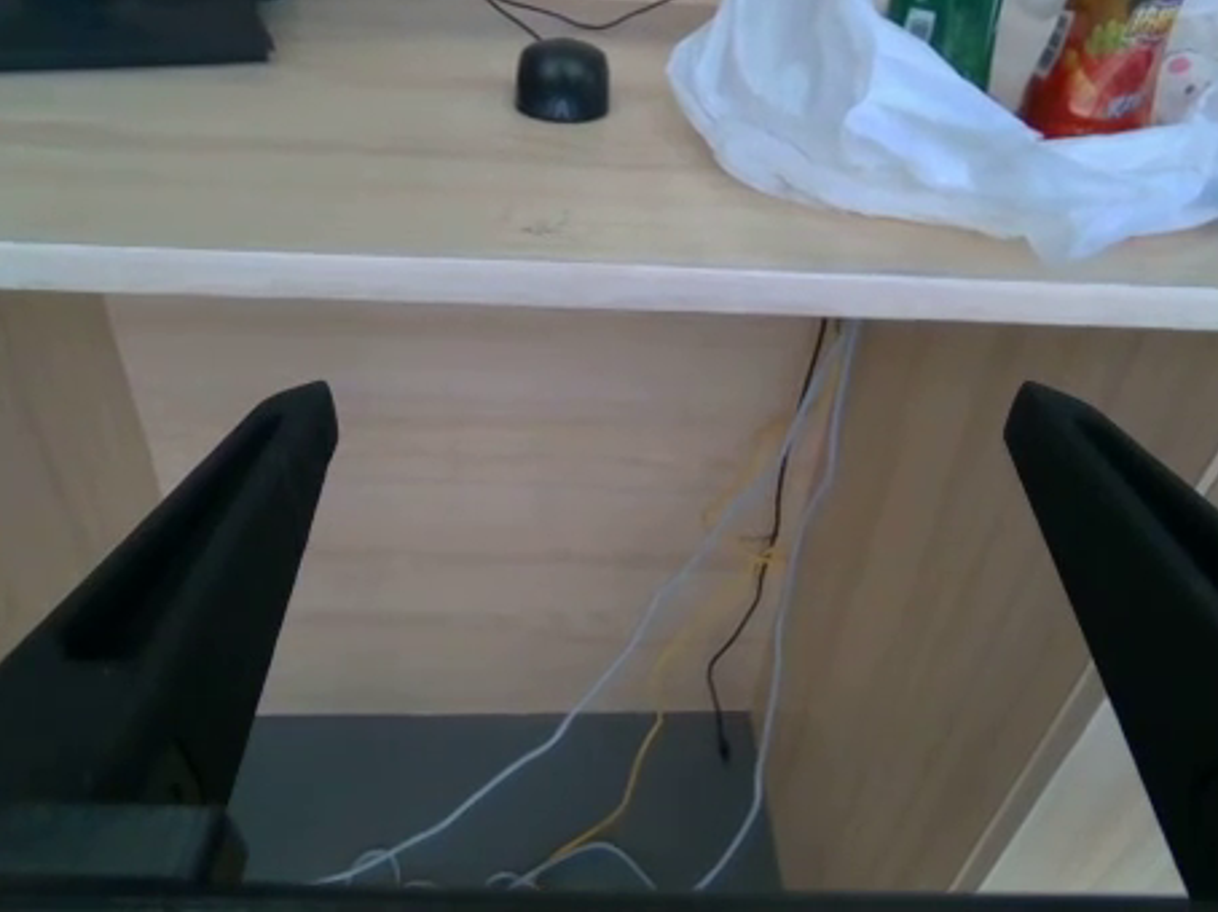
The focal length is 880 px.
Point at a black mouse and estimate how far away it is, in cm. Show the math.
Location: (564, 65)
Opposite edges: (519, 80), (607, 80)
Size in pixels = 607 - 519 = 88 px
Physical size ~ 4.7 cm
Distance from the camera = focal length * physical size / size in pixels = 880 * 4.7 / 88 = 47.0 cm
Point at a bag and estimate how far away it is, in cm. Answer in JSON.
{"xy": [892, 138], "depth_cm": 31.1}
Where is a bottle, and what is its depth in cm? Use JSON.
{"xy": [945, 25], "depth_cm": 44.5}
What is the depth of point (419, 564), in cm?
108.5
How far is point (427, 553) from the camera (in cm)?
107.1
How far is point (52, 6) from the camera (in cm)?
52.5
